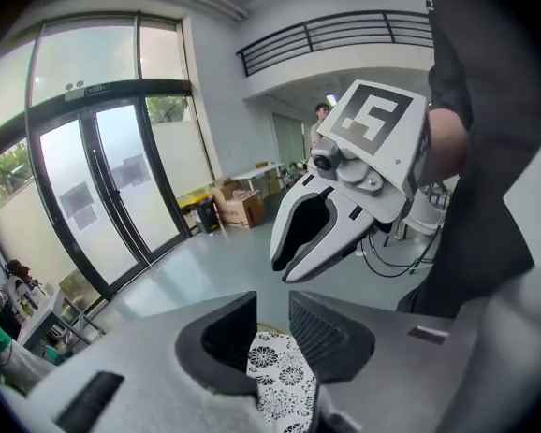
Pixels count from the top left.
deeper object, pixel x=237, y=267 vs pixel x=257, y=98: pixel x=257, y=98
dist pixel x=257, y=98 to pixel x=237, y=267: 3.42 m
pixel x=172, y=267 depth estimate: 1.52 m
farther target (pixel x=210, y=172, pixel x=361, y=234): pixel x=210, y=172
